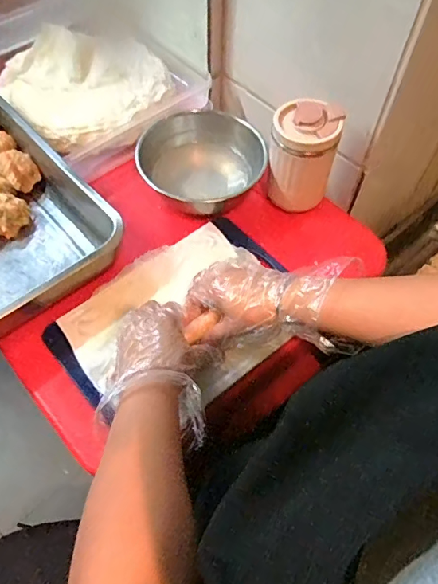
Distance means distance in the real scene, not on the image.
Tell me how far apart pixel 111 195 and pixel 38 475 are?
0.699 meters

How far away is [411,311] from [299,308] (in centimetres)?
9.9

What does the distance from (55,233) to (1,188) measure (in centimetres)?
9.6

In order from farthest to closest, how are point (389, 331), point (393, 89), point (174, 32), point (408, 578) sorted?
1. point (174, 32)
2. point (393, 89)
3. point (389, 331)
4. point (408, 578)

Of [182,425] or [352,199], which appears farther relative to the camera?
[352,199]

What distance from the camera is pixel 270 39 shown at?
2.400ft

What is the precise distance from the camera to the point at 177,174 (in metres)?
0.670

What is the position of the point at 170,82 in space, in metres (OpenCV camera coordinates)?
(-0.082, -0.344, 0.789)

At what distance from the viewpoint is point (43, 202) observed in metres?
0.661

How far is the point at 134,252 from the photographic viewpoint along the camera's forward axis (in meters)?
0.661

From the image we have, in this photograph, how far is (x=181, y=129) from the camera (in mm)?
646

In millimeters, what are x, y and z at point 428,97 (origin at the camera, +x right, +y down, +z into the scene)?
(381, -347, 862)

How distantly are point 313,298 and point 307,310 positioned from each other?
0.012 metres

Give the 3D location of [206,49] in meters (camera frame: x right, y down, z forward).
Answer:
(-0.020, -0.373, 0.746)

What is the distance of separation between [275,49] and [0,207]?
0.480 meters

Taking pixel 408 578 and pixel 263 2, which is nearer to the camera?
pixel 408 578

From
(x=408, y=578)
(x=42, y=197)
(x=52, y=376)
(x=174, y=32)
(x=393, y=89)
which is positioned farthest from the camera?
(x=174, y=32)

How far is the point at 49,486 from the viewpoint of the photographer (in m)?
0.978

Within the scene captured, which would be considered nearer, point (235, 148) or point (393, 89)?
point (393, 89)

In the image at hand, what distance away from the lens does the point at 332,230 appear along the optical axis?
2.088ft

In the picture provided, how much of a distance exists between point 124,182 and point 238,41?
0.949 ft

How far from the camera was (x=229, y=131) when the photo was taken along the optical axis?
68.9 cm

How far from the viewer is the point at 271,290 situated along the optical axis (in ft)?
1.490
